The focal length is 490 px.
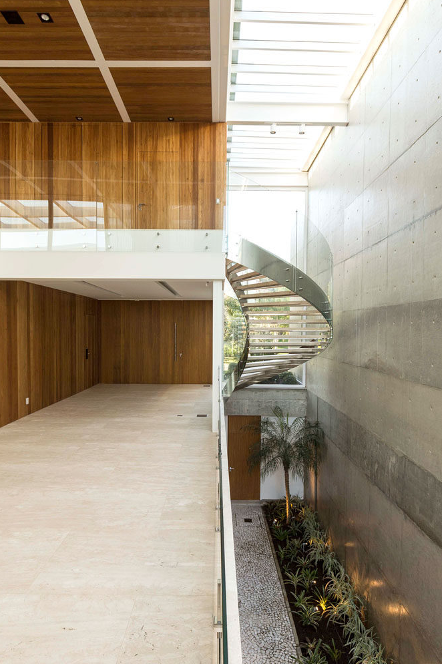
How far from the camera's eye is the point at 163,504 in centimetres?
432

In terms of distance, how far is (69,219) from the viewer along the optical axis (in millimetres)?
7050

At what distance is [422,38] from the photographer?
540 cm

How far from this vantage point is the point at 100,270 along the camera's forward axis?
697 centimetres

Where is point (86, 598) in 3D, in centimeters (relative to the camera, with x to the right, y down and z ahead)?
(-81, 161, 290)

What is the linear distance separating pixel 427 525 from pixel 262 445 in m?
6.77

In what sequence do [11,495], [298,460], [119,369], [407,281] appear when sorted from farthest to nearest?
[119,369]
[298,460]
[407,281]
[11,495]

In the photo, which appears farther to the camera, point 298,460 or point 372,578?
point 298,460

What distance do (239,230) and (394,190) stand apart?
2295 millimetres

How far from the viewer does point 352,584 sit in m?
7.64

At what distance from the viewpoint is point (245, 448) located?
12774mm

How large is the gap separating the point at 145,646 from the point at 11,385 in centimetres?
621

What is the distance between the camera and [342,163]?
892 cm

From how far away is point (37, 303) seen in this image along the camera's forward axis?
29.1ft

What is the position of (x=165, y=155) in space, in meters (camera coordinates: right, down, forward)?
(-0.93, -2.93, 8.18)

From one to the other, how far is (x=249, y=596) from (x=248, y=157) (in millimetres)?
9190

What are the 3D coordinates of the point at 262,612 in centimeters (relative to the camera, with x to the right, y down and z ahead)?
(67, 449, 773)

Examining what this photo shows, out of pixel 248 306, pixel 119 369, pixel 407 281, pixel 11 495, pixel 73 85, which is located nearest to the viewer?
pixel 11 495

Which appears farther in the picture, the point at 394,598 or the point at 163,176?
the point at 163,176

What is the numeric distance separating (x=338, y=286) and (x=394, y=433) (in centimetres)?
364

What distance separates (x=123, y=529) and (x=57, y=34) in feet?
17.5

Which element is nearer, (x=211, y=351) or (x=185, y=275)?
(x=185, y=275)

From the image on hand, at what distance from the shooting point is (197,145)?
817 centimetres
